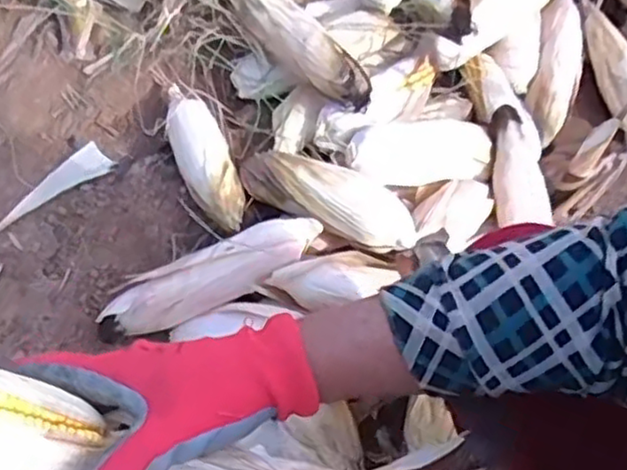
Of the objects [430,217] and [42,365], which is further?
[430,217]

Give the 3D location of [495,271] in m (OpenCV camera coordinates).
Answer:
(0.094, 0.021, 0.367)

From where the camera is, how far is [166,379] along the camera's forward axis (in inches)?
13.34

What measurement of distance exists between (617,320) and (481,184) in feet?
1.80

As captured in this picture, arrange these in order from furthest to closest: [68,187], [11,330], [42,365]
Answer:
[68,187] → [11,330] → [42,365]

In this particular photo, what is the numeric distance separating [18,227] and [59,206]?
0.192ft

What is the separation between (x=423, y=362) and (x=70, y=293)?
0.56 metres

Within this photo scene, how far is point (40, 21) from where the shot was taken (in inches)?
39.69

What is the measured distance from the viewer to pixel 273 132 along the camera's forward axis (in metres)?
0.89

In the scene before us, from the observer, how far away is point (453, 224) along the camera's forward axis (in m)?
0.83

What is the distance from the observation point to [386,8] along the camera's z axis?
3.149 ft

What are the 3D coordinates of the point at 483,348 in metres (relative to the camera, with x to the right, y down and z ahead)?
(0.088, 0.060, 0.360)

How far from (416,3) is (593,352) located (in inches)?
28.00

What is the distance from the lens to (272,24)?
900mm

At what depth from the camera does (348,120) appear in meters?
0.85

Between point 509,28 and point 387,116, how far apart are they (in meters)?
0.25

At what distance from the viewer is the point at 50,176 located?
0.90 meters

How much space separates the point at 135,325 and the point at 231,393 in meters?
0.45

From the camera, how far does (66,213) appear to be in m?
0.87

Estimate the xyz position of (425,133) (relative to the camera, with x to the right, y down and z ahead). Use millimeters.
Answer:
(136, -121, 883)

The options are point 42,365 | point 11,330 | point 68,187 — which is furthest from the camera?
point 68,187

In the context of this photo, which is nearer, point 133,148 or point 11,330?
point 11,330

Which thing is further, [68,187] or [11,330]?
[68,187]
